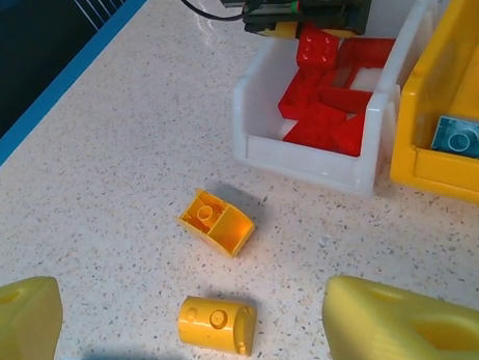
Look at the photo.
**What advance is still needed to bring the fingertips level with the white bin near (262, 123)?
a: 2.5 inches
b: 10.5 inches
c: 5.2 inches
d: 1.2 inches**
b

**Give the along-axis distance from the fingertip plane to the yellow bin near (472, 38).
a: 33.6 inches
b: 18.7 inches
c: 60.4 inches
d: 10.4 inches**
d

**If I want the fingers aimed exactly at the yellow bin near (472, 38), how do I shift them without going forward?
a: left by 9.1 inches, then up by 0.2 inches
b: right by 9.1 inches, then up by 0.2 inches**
b

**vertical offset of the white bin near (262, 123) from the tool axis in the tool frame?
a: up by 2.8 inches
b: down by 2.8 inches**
b

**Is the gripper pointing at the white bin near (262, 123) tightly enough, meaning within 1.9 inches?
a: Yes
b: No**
b

